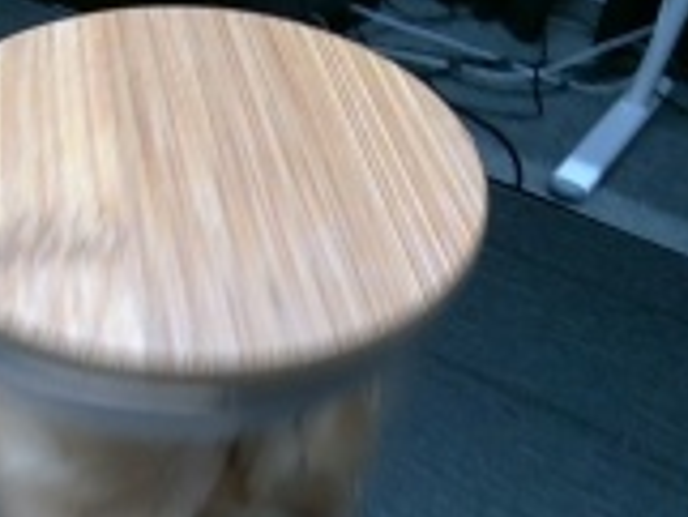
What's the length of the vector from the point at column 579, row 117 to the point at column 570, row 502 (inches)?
74.0 in
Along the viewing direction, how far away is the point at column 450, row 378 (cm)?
50.8 cm
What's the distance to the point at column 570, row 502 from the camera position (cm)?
46.1 cm
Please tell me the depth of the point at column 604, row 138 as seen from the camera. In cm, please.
208.4 cm
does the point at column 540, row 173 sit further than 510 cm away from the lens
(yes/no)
No
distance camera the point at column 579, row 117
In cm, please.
224.1 cm
